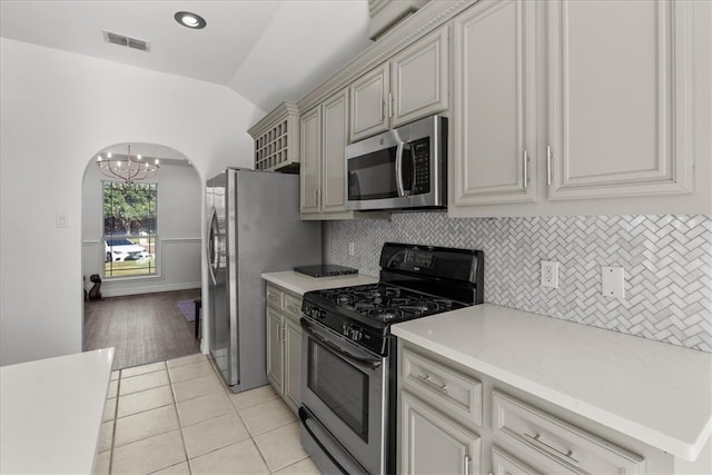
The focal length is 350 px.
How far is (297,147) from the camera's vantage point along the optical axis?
2924mm

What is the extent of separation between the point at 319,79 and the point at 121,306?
16.6 feet

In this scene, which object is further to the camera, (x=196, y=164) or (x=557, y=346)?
(x=196, y=164)

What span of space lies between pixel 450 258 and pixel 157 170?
6.53m

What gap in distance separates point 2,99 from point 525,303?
4019 millimetres

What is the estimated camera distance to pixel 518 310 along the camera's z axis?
1.65 metres

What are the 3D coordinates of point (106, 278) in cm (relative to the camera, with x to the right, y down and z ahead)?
(-459, 76, 642)

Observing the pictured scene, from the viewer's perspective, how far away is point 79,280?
306cm

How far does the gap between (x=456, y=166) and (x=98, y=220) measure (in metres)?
7.10

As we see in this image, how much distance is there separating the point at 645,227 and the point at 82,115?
157 inches

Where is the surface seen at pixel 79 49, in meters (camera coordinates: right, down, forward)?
(-2.33, -1.58, 2.94)

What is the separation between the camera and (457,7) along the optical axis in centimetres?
148

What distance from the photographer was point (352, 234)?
9.43ft

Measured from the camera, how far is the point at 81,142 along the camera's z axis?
9.97 ft

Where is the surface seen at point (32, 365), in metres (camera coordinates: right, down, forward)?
(-1.05, 0.41, 1.13)

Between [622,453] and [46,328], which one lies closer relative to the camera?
[622,453]

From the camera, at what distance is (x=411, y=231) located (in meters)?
2.28

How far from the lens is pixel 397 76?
1823mm

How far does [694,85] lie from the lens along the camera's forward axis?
892mm

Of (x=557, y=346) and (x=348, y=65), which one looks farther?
(x=348, y=65)

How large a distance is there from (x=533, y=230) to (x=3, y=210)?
3839mm

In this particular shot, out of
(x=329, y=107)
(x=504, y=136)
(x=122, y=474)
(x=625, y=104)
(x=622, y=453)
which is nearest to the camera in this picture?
(x=622, y=453)

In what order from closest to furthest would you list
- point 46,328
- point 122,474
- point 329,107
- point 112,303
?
point 122,474
point 329,107
point 46,328
point 112,303
